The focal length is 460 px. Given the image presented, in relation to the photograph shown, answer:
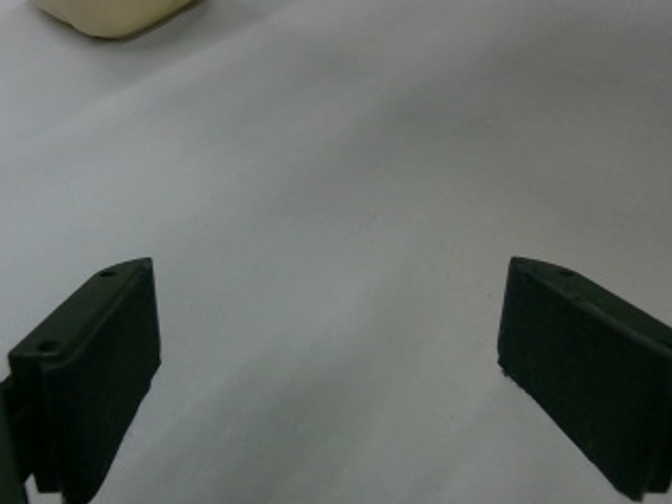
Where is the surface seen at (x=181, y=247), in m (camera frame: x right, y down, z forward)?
(-0.054, -0.001, 0.157)

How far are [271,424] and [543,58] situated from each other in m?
0.223

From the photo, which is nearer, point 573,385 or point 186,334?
point 573,385

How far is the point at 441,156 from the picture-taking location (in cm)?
19.5

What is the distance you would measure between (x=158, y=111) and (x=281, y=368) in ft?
0.419

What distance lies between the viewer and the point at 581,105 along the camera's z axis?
224 mm

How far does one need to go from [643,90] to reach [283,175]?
0.596 feet

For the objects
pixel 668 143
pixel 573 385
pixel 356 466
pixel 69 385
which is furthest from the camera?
pixel 668 143

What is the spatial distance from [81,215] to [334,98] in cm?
11.9

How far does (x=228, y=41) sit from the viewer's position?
0.750 feet

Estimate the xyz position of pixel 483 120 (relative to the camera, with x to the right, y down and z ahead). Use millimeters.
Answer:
(65, -58, 211)

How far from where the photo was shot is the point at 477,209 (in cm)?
18.0

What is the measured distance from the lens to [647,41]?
0.260m

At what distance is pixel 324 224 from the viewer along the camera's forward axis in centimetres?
16.9

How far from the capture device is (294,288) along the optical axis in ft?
0.501

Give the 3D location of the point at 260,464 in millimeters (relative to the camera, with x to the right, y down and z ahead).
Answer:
(-20, 57, 121)

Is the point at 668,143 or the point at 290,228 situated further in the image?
the point at 668,143

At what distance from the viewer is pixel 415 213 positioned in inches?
6.94

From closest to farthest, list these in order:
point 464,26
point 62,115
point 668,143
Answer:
point 62,115 < point 668,143 < point 464,26

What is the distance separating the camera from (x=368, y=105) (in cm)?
21.0

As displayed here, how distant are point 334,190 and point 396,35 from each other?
0.116 metres

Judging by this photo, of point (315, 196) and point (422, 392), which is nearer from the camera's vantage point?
point (422, 392)
